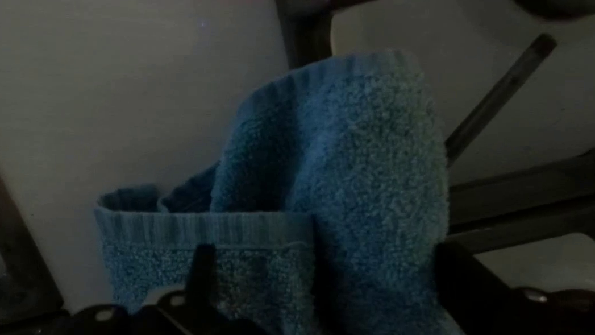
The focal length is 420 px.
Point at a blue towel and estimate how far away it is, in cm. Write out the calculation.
Pixel: (316, 205)
Edge pixels: (101, 241), (447, 200)
Span in the image = sqrt((447 - 101)**2 + (241 - 200)**2) = 348 px
True span ~ 13.7 cm
Distance from the camera = focal length * true span / span in the image = 420 * 13.7 / 348 = 16.5 cm
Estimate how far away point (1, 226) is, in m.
0.20
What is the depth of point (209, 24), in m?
0.17
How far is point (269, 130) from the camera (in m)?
0.15
